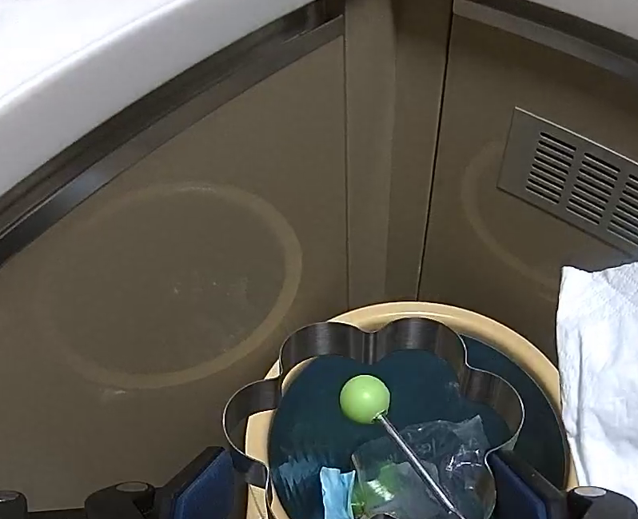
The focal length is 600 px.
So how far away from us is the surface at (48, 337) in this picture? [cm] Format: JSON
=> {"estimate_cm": 29.3}
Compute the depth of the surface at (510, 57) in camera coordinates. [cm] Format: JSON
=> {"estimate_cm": 39.8}
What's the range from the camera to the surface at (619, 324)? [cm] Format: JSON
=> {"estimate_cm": 17.2}
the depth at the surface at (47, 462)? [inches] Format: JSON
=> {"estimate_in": 12.7}
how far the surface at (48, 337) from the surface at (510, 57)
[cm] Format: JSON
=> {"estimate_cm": 35.1}
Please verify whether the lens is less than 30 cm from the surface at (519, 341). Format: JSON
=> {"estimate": false}
